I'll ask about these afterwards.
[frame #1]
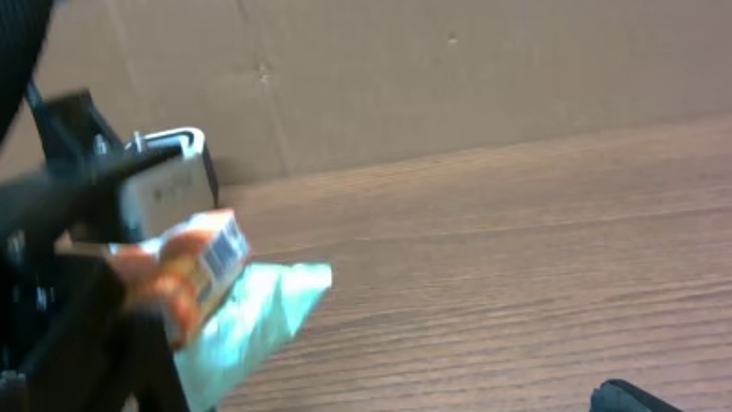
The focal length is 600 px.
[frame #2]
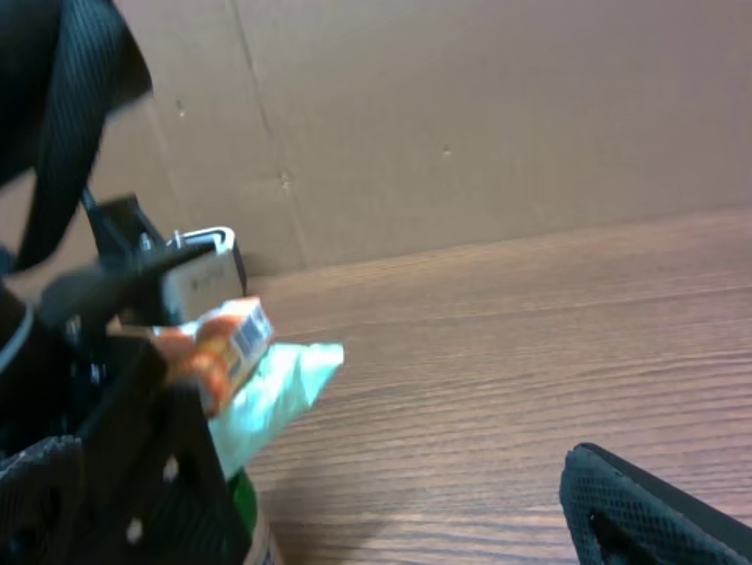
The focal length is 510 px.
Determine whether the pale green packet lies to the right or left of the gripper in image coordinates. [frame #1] left
